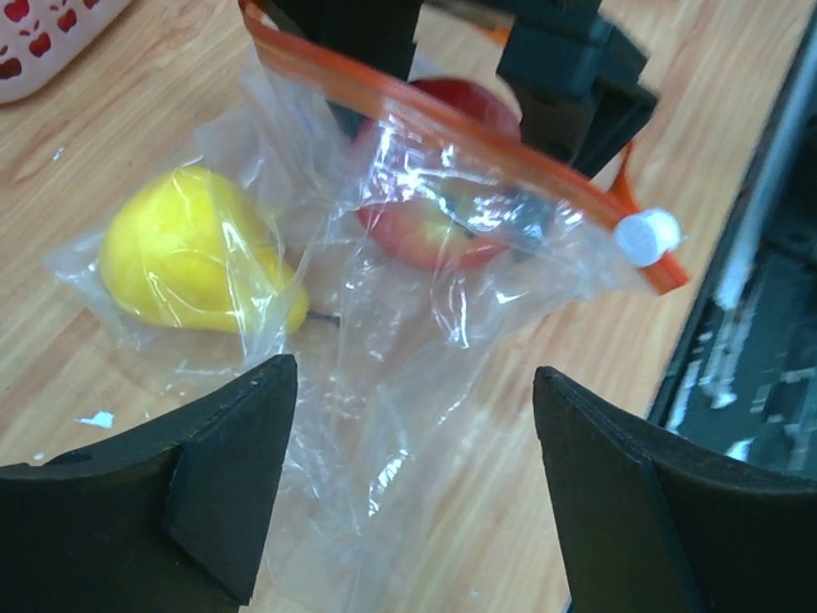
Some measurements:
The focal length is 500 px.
(1) Horizontally, is the pink basket located at (44, 32) to the left or right of the gripper in the frame?
Solution: left
(2) In terms of horizontal position, is the gripper to the right of the yellow pear?
Solution: Yes.
(3) Which horizontal direction does the white slider take toward the pink basket located at (44, 32) in this image, right or left?
Solution: left
